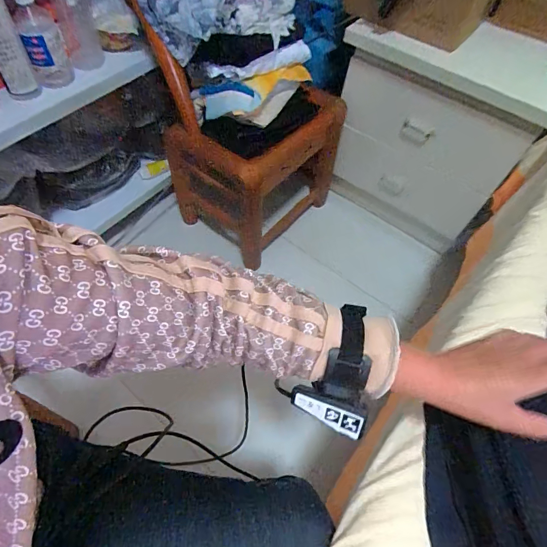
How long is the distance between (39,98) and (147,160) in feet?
1.102

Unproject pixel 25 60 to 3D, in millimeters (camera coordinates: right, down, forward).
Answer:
(-441, -378, 641)

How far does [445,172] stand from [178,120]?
68.7 centimetres

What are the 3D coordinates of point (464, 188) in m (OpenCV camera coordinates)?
(0.489, -0.222, 1.022)

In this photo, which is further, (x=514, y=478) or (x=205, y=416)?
(x=205, y=416)

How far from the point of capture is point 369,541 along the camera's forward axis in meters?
0.376

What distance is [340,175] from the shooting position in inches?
44.91

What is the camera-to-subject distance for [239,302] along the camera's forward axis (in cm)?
30.3

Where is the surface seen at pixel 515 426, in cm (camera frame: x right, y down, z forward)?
(20.3, 12.9, 33.8)

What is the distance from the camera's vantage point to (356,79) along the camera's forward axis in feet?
2.894

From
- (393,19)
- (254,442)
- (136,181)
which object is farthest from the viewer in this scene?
(136,181)

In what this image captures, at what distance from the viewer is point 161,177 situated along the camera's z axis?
1040mm

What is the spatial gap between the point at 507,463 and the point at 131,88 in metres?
0.947

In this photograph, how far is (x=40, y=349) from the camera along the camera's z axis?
0.658 ft

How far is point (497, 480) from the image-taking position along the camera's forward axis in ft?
1.304

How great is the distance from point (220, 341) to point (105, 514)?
0.753 feet

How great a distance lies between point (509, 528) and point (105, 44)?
988 millimetres

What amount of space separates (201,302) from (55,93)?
0.687m

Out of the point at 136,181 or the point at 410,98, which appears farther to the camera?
the point at 136,181

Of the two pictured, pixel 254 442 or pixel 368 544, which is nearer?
pixel 368 544

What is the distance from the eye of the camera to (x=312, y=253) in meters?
1.349

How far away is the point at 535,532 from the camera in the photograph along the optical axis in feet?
1.219

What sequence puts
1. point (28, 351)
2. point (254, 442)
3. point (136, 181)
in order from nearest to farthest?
point (28, 351) < point (254, 442) < point (136, 181)
